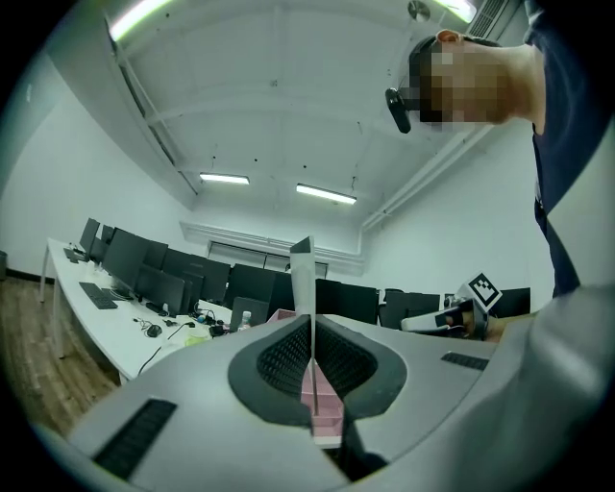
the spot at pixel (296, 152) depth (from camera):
241 centimetres
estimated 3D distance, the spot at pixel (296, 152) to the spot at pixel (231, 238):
254 centimetres
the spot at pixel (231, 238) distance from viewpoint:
343 centimetres
